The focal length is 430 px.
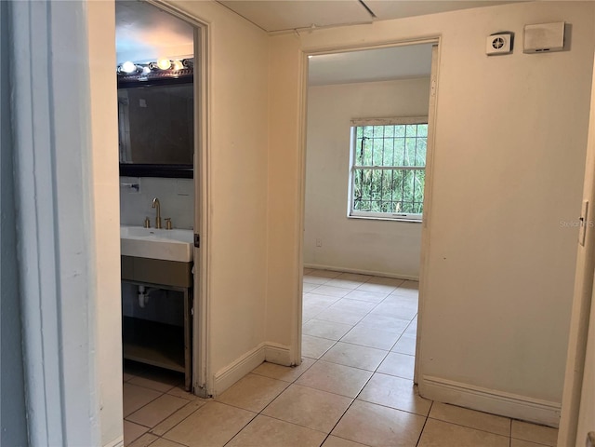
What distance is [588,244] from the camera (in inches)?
42.1

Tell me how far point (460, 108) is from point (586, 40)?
24.7 inches

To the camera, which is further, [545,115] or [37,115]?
[545,115]

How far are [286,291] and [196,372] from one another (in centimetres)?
77

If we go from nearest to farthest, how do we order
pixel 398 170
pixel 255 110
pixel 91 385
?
pixel 91 385
pixel 255 110
pixel 398 170

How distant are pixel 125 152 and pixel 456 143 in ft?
7.75

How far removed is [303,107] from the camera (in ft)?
9.02

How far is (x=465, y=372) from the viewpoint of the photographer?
2447 mm

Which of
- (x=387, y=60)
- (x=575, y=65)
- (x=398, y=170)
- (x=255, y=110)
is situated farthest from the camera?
(x=398, y=170)

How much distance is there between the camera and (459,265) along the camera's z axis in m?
2.41

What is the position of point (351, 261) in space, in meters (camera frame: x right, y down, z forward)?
(0.72, 0.50, 5.66)

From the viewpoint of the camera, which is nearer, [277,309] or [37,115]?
[37,115]

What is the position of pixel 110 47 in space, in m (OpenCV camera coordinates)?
(-0.73, -0.68, 1.67)

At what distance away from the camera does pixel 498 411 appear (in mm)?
2377

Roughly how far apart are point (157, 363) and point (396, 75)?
4004 mm

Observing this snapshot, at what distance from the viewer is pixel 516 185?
2262 millimetres

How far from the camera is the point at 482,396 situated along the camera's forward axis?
2410 mm

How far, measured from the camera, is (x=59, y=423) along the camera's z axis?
0.57 m

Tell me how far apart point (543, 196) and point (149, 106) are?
8.72ft

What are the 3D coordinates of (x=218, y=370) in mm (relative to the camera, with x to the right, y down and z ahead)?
(-466, 858, 2520)

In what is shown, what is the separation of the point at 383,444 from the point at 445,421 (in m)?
0.44

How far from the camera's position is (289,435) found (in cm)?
214

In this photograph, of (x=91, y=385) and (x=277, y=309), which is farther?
(x=277, y=309)
